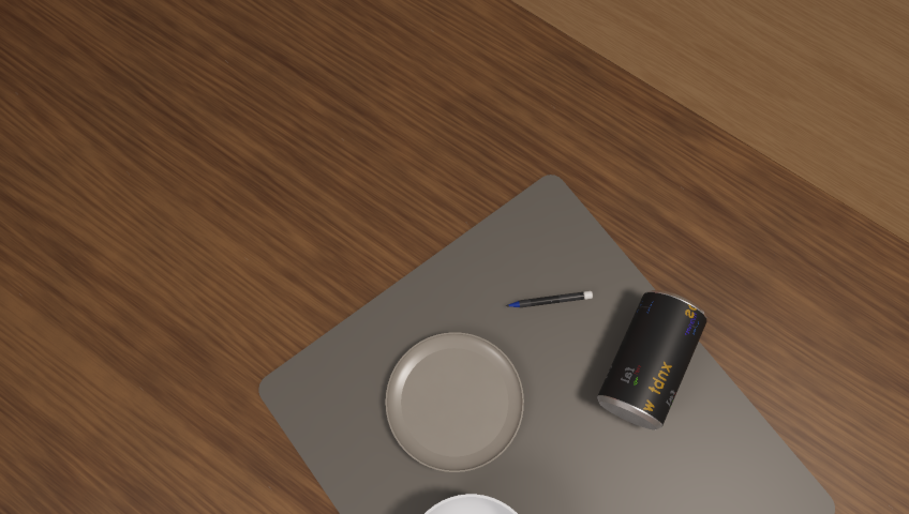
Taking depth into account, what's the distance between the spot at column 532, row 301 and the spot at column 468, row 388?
Approximately 110 mm.
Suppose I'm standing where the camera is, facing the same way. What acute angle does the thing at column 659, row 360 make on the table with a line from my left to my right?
Approximately 63 deg.
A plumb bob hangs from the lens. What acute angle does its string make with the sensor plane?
Approximately 74 deg.
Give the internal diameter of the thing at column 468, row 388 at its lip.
Approximately 134 mm.
